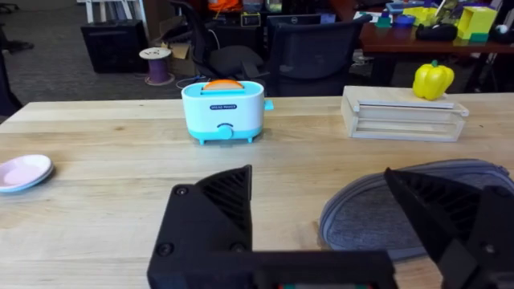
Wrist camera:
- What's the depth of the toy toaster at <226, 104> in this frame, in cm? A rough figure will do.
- I'd estimate 47 cm.
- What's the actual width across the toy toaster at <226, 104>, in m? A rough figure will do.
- About 0.13 m across.
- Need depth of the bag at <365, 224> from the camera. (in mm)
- The depth is 293 mm.
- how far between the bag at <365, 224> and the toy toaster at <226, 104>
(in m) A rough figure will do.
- Looks like 0.28 m.
